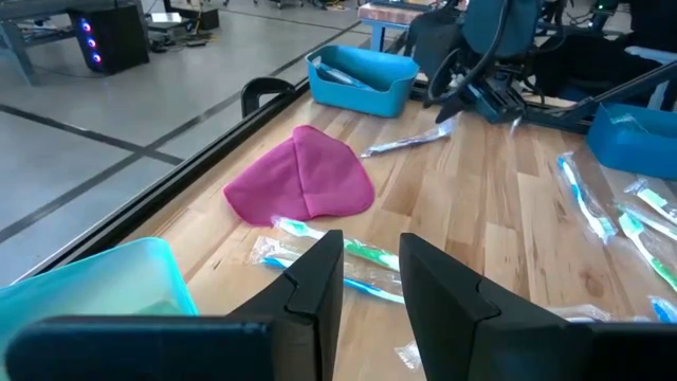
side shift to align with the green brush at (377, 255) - 3 cm right
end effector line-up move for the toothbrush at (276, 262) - 7 cm left and 12 cm down
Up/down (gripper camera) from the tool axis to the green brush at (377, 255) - down
